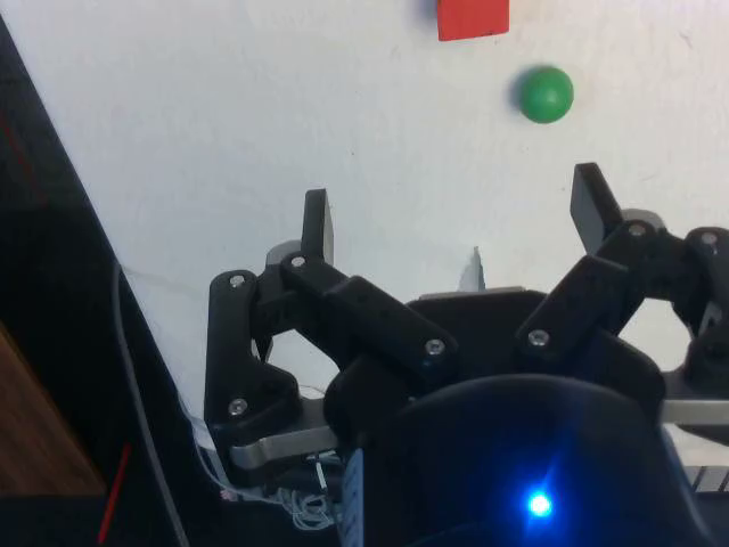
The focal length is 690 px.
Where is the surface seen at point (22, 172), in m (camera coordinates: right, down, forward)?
(-0.776, -0.255, 1.574)

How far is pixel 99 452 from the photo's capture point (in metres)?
1.149

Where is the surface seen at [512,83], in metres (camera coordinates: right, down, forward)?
(0.120, -0.167, 0.574)

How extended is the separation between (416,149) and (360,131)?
53mm

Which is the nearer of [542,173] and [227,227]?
[542,173]

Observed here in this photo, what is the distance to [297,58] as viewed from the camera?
564 millimetres

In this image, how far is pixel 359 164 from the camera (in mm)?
635

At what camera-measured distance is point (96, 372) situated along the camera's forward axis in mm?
1181

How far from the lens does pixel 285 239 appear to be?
2.306ft

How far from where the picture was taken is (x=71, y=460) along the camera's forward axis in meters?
1.070

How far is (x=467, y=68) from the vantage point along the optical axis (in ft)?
1.858

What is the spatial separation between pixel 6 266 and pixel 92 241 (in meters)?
0.186

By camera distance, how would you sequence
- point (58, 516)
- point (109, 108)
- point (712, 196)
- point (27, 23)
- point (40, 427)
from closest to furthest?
point (27, 23), point (109, 108), point (712, 196), point (40, 427), point (58, 516)

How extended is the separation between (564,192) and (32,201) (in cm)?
137.4

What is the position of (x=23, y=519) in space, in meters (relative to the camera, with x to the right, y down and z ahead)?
(-0.559, 0.379, 1.136)

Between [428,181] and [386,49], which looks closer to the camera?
[386,49]

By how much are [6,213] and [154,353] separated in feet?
2.809

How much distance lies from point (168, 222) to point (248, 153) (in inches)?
4.88

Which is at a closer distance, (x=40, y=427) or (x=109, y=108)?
(x=109, y=108)

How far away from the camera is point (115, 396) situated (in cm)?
116.6

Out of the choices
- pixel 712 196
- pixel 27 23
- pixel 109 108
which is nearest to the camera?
pixel 27 23

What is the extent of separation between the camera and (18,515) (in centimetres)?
113.8

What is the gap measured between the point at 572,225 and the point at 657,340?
205 millimetres
